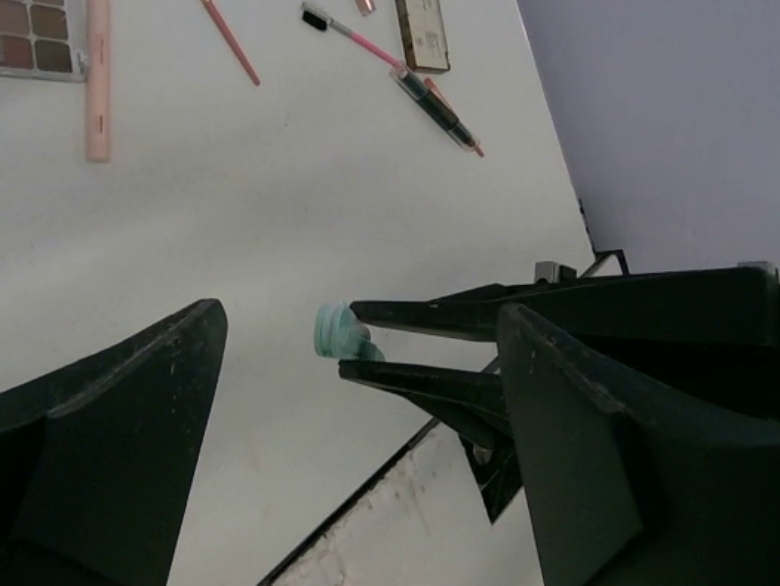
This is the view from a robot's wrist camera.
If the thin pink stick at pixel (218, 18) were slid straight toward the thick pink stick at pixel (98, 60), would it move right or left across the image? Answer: Left.
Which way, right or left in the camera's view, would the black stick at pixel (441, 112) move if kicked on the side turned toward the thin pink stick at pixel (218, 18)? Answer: Right.
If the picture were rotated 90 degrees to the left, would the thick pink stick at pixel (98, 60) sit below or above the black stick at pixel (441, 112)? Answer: Below.
